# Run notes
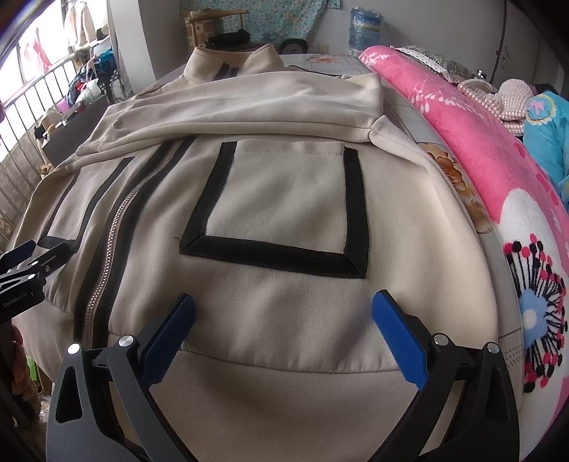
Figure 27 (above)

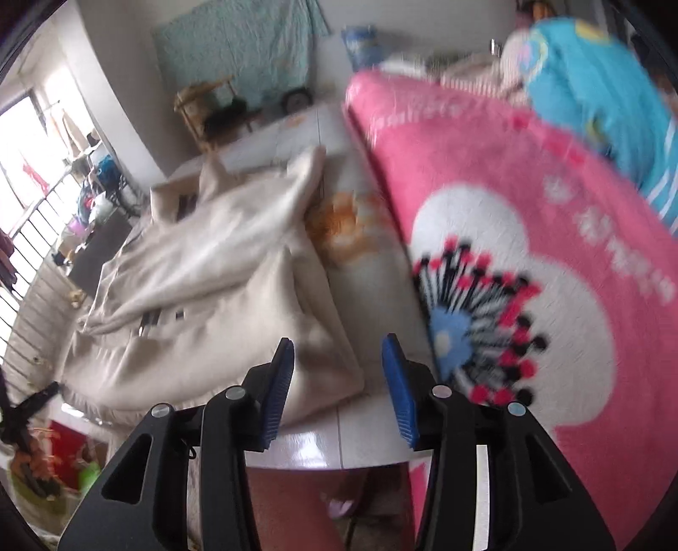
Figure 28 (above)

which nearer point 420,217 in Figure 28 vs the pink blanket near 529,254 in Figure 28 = pink blanket near 529,254 in Figure 28
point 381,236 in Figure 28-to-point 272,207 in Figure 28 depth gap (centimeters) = 6.3
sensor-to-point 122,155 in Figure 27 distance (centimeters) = 19.6
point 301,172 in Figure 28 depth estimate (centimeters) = 30.8
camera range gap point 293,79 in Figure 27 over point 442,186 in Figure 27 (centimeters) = 13.3
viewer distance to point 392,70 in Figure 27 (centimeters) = 36.7
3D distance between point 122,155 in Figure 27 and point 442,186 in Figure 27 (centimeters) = 31.2
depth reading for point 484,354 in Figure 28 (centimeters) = 12.2
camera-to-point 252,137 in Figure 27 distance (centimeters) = 19.1
